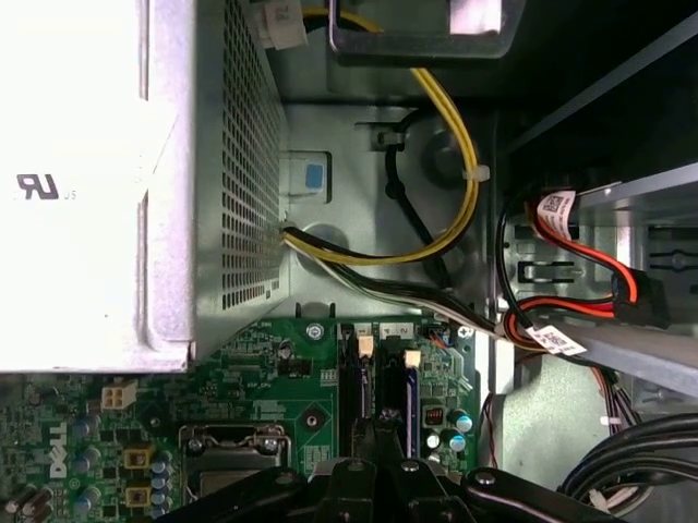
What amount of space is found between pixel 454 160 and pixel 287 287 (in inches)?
4.19

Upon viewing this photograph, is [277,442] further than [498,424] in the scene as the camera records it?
No

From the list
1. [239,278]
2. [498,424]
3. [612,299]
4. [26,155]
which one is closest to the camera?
[26,155]

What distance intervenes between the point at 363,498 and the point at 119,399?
0.15 m

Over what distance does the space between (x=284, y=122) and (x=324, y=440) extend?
15.4 cm

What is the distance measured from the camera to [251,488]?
0.10 m

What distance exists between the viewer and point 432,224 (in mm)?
222

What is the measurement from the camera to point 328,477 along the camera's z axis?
105 millimetres

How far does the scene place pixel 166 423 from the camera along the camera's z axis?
206mm

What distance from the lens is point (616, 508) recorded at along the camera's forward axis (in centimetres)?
15.8

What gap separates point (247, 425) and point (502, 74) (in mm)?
195

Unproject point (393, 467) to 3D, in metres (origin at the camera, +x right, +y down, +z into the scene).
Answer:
(0.012, 0.051, 0.110)

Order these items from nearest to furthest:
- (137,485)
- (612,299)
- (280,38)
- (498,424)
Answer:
1. (280,38)
2. (612,299)
3. (137,485)
4. (498,424)

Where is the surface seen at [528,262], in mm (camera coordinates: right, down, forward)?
(92, -3, 218)

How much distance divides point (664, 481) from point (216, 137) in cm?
18.8

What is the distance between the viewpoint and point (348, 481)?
99 millimetres

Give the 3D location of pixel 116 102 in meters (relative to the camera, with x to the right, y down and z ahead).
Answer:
(-0.036, -0.026, 0.066)

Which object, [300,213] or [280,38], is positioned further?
[300,213]

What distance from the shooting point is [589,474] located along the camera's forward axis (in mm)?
167

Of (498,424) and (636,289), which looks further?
(498,424)

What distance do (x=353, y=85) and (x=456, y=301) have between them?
11.1 centimetres

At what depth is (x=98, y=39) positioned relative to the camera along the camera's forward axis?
0.07 meters

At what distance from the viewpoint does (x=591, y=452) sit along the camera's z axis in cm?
17.1
